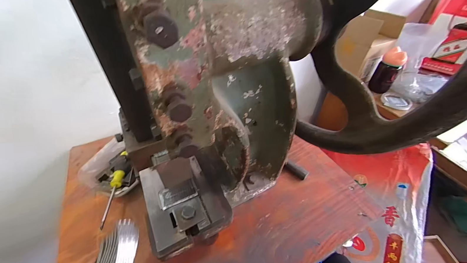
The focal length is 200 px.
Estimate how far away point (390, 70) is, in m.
0.66
